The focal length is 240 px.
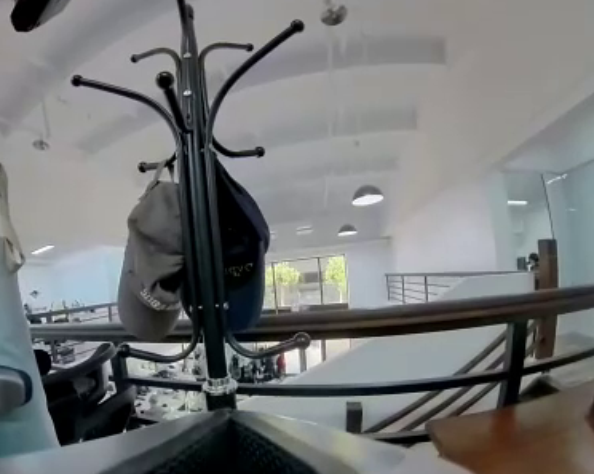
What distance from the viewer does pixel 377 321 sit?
680 mm

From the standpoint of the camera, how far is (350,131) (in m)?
4.006

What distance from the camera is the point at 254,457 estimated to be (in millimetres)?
70

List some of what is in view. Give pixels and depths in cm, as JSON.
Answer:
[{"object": "coat stand", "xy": [195, 200], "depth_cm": 34.9}]

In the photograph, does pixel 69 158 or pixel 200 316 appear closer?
pixel 200 316

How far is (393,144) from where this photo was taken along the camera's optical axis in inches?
170.34

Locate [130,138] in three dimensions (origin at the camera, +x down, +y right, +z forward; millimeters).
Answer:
(-1568, -2251, 2956)

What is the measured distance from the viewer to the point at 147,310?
1.107ft

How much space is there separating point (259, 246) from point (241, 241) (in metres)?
0.029

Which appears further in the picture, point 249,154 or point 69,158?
point 69,158

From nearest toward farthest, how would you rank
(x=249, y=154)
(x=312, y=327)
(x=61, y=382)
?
1. (x=61, y=382)
2. (x=249, y=154)
3. (x=312, y=327)

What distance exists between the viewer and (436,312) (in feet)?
2.235

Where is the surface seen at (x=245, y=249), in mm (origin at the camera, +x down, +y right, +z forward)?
(19, -82, 384)

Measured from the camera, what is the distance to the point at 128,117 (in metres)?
2.657

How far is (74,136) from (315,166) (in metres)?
3.919

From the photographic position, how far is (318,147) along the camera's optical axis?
13.948 feet

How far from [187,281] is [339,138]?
421.7 cm

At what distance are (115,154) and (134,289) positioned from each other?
12.855 feet
